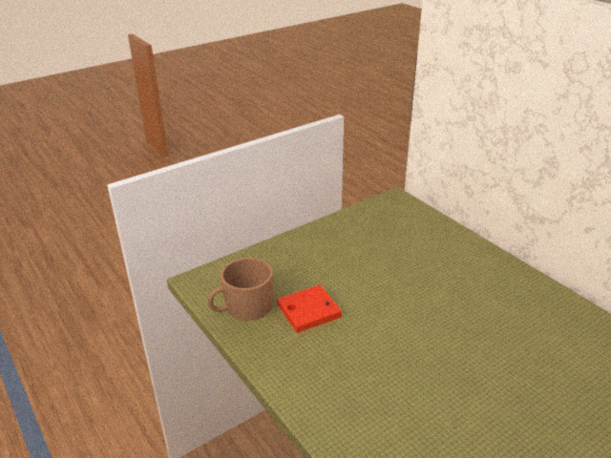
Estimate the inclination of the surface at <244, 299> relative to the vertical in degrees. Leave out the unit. 1
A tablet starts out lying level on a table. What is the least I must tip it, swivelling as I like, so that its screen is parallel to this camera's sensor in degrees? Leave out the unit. 56
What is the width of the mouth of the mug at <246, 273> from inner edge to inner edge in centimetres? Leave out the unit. 9
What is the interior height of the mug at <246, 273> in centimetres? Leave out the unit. 7
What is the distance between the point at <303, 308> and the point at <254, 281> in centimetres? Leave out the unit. 12
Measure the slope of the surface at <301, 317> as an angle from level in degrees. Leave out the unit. 0
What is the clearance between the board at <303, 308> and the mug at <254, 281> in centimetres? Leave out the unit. 1
